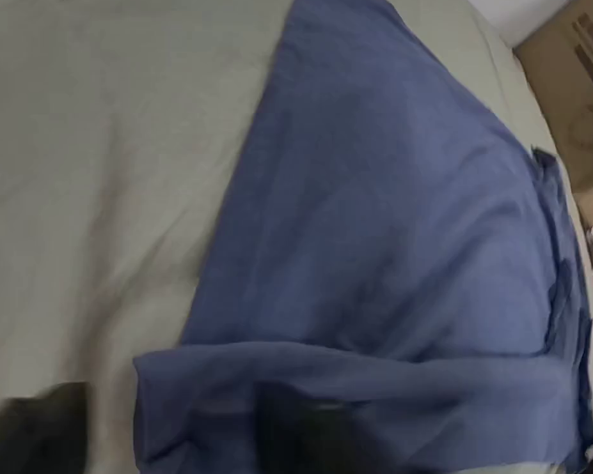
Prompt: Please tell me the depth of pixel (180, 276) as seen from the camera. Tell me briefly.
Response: The range from the camera to pixel (180, 276) is 14.4 cm.

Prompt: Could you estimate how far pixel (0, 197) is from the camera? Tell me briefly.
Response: Seen from the camera, pixel (0, 197) lies at a depth of 10.7 cm.

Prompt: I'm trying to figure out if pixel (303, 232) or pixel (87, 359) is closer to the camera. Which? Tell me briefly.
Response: Between pixel (303, 232) and pixel (87, 359), the one closer to the camera is pixel (87, 359).

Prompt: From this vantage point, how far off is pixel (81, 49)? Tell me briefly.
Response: Pixel (81, 49) appears at a camera distance of 14.8 cm.

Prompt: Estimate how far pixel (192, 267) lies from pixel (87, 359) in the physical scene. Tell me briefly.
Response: As the crow flies, pixel (87, 359) to pixel (192, 267) is 5.8 cm.

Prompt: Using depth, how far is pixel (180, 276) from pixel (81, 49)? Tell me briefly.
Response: Pixel (180, 276) and pixel (81, 49) sit about 13.0 cm from each other.

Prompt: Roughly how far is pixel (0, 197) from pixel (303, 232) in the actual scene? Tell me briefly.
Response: Between pixel (0, 197) and pixel (303, 232), the distance is 14.5 cm.

